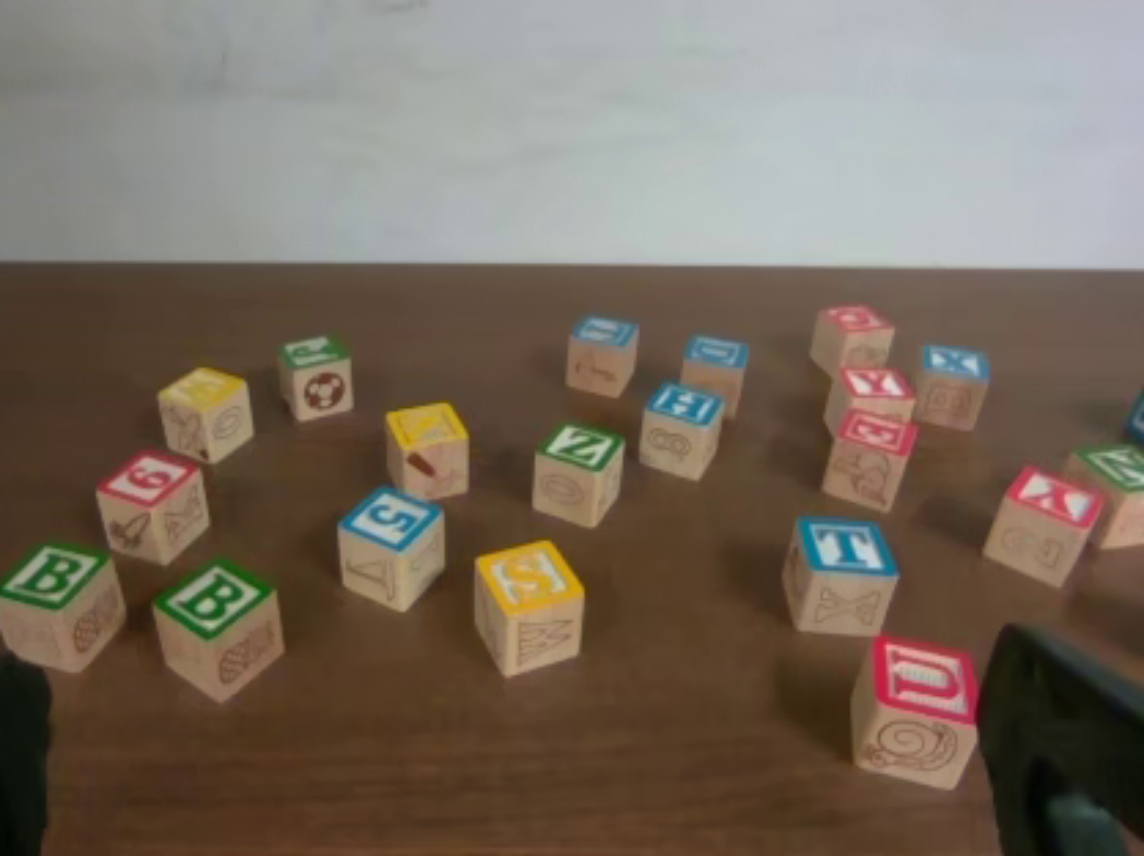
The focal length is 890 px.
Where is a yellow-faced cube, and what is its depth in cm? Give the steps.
Location: (207, 415)
Opposite edges: (205, 369), (205, 459)
Apparent size = 459 - 369 = 90 px
Actual size ≈ 4.4 cm
Distance from the camera = focal length × actual size / apparent size = 890 × 4.4 / 90 = 43.5 cm
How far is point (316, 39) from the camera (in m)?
0.555
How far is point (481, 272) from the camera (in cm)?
62.0
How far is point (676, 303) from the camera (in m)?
0.580
